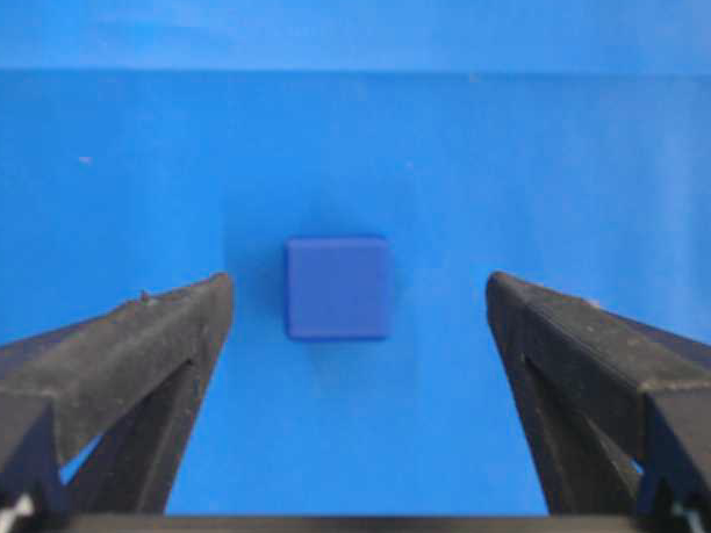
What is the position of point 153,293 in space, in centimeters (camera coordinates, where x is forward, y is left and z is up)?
(31.4, 8.6, -1.1)

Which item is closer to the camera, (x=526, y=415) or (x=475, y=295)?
(x=526, y=415)

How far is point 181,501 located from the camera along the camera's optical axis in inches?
12.47

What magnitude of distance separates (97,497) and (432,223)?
8.38 inches

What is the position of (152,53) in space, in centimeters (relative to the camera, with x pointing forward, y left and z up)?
(31.1, 8.6, 9.0)

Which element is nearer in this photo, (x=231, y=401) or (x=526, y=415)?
(x=526, y=415)

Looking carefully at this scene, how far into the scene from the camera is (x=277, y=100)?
31.2cm

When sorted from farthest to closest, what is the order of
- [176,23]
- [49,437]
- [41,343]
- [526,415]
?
1. [176,23]
2. [526,415]
3. [41,343]
4. [49,437]

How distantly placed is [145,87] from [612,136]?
19.9cm

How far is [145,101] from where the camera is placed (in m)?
0.311

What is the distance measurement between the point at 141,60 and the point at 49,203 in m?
0.072

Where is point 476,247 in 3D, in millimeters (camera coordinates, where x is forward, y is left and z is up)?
(315, -52, 8)

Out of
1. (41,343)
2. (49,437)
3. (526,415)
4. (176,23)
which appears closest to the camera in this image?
(49,437)

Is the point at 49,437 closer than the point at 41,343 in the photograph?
Yes

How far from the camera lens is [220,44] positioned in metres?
0.311

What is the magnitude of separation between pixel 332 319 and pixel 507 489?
114 millimetres

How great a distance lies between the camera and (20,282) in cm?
31.3

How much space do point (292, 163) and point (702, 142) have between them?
0.174 meters

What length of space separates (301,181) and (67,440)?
227mm

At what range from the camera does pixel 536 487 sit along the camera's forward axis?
319 mm

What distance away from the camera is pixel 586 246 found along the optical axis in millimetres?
315

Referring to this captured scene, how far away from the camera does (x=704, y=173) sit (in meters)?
0.314

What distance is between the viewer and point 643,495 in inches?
3.64
